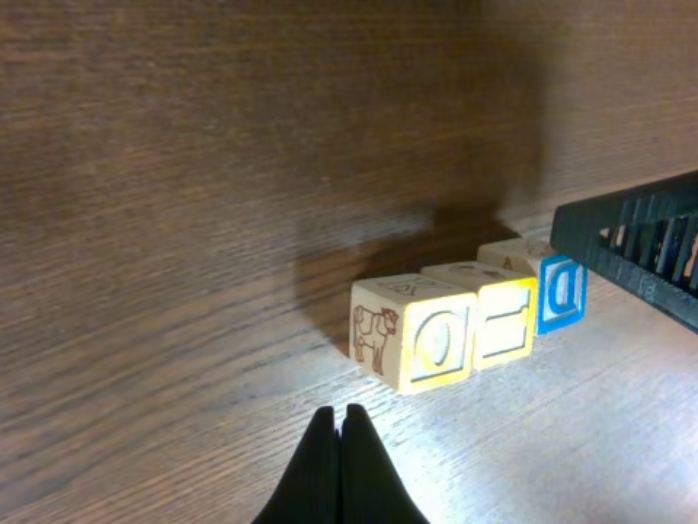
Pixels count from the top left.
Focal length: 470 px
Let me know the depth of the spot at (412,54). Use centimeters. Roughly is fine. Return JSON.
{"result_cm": 16}
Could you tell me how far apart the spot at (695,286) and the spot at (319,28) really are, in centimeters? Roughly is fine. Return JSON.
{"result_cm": 14}
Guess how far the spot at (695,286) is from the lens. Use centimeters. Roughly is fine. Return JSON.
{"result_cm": 15}
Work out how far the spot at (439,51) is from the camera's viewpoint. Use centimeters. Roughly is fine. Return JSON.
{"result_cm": 17}
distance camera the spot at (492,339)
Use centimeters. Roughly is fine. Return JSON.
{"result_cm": 16}
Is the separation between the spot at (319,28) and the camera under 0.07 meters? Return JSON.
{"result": false}
